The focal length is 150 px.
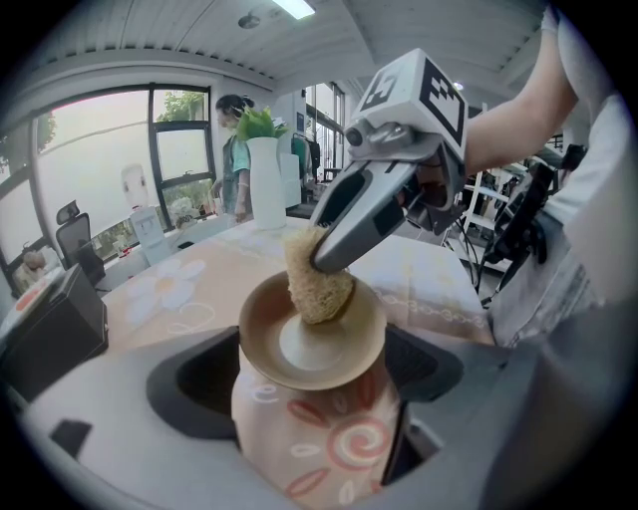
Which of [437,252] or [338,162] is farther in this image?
[338,162]

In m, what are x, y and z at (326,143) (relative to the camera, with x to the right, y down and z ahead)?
(0.375, -4.052, 4.759)

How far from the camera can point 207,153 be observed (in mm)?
1821

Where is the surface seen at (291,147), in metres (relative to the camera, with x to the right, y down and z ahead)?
(-0.489, -2.124, 2.601)

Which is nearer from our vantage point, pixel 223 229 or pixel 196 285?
pixel 196 285

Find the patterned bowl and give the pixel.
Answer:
(311, 345)

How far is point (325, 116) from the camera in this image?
13.519 feet

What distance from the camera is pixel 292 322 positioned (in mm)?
139

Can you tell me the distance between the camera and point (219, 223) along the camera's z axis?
7.012ft

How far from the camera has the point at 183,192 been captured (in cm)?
172.7

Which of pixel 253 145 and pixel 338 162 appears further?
pixel 338 162

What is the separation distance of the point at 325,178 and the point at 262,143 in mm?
4044

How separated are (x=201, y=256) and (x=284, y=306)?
10.00 inches

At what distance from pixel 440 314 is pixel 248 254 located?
0.326m

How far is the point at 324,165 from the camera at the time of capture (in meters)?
5.010

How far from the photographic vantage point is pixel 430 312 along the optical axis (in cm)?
15.4

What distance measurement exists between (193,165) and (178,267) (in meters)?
2.595

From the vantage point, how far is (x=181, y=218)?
168.6 centimetres
